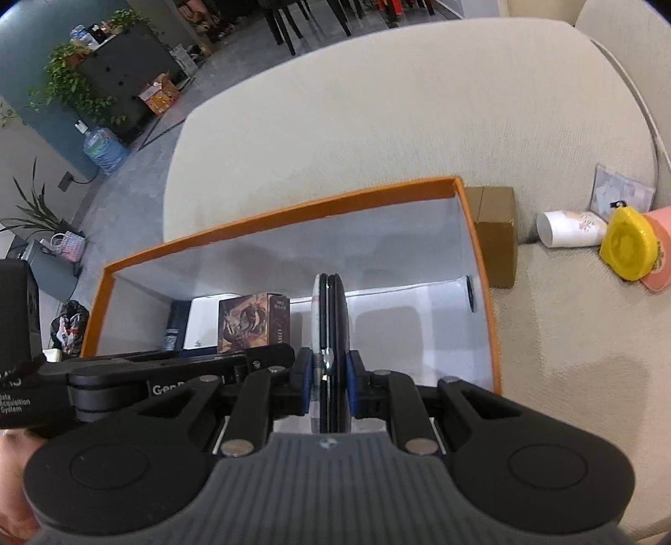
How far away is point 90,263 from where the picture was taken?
1.438 meters

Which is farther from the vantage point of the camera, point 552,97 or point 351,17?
point 351,17

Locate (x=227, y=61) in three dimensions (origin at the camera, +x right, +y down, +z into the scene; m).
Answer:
(-0.949, -2.024, 2.238)

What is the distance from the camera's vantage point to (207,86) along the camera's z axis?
2021 mm

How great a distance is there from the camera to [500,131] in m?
0.193

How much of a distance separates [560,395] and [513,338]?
5.4cm

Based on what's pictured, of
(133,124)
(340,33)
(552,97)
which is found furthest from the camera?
(133,124)

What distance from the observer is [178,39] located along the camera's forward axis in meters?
2.580

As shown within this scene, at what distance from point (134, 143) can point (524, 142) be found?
2923mm

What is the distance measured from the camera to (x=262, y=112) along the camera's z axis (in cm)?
28.0

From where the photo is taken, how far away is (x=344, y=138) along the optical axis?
23.6cm

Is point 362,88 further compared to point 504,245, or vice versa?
point 362,88

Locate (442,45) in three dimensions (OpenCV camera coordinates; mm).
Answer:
(102, -218, 216)

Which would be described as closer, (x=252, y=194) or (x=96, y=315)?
(x=96, y=315)

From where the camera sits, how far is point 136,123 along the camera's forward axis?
6.878 ft

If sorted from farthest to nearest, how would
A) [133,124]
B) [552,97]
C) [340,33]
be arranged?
[133,124], [340,33], [552,97]

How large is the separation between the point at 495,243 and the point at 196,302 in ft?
0.801

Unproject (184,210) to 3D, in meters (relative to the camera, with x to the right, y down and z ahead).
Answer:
(-0.152, -0.076, 0.298)

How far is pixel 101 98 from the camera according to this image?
171.0 cm

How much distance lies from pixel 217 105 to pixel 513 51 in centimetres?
33.0

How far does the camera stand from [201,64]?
271.8 cm

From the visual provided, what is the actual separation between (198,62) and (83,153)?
72.80 inches

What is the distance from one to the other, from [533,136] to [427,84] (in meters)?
0.096
